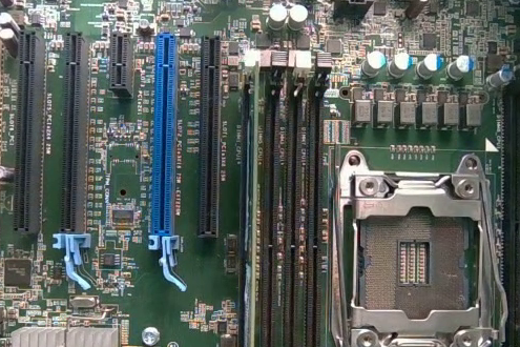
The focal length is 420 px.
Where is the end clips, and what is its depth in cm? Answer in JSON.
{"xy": [255, 61], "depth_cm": 17.6}
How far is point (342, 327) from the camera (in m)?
0.19
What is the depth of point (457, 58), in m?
0.20
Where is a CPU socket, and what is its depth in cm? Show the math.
Pixel: (413, 262)
Opposite edges: (332, 262), (496, 262)
Apparent size = 496 − 332 = 164 px
True size ≈ 7.7 cm
Depth = focal length × true size ÷ apparent size = 420 × 7.7 ÷ 164 = 19.7 cm
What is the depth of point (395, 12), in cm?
19.8
